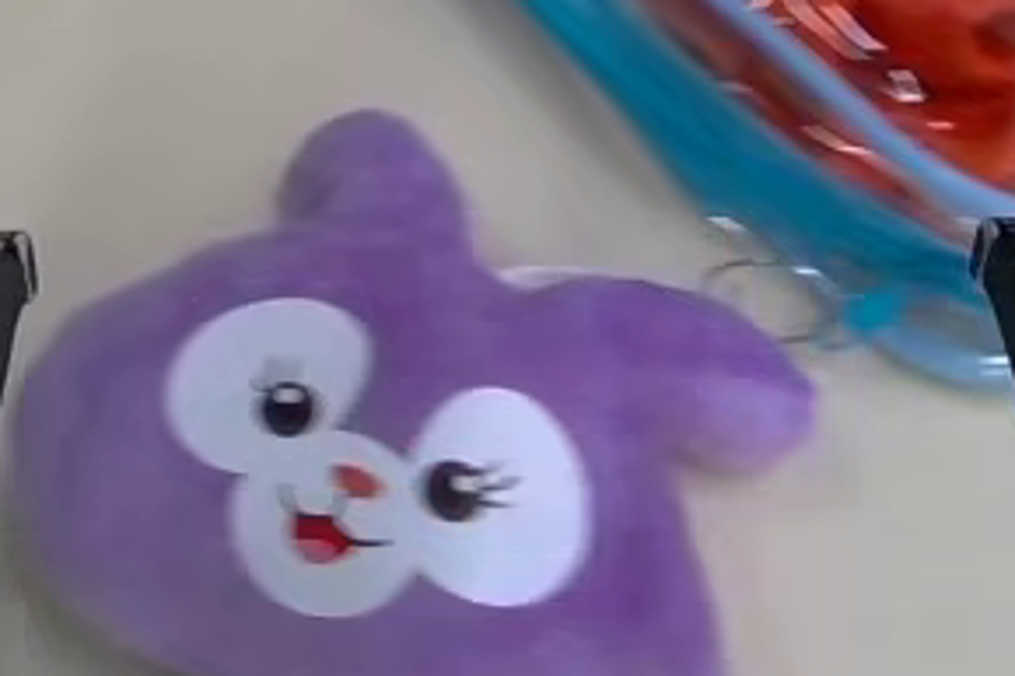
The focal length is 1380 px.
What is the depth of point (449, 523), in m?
0.17
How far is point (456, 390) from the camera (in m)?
0.18
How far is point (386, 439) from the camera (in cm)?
17.3
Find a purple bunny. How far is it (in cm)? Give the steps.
Position in the image: (344, 471)
Edges: (105, 302), (718, 655)
Apparent span = sqrt((718 - 105)^2 + (655 - 302)^2) = 707 px
Real span: about 9.1 cm
Depth = focal length * real span / apparent span = 1380 * 9.1 / 707 = 17.8 cm
